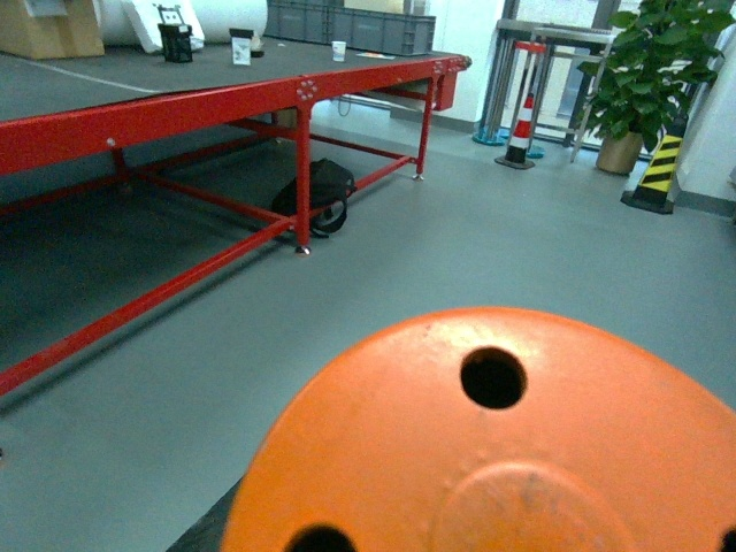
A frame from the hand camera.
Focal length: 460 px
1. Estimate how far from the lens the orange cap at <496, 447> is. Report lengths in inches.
3.0
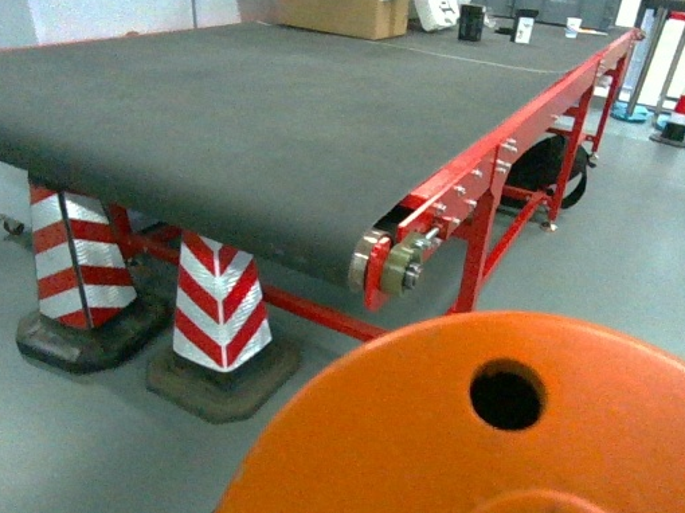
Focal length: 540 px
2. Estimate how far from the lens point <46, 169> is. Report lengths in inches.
38.3
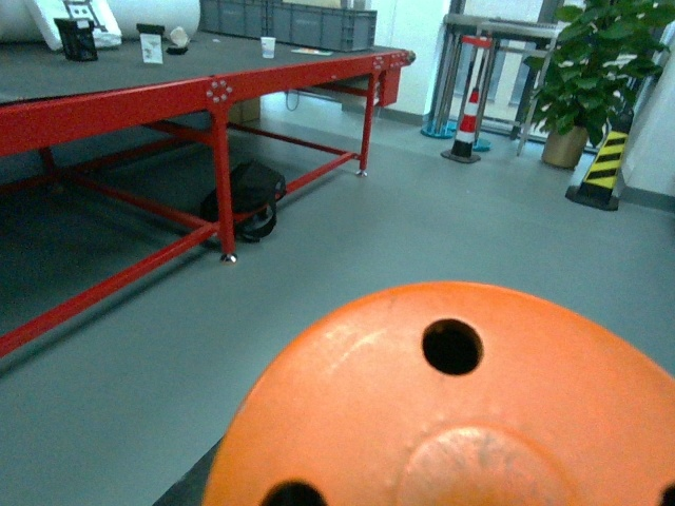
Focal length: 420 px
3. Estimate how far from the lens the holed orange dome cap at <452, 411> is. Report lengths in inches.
2.9
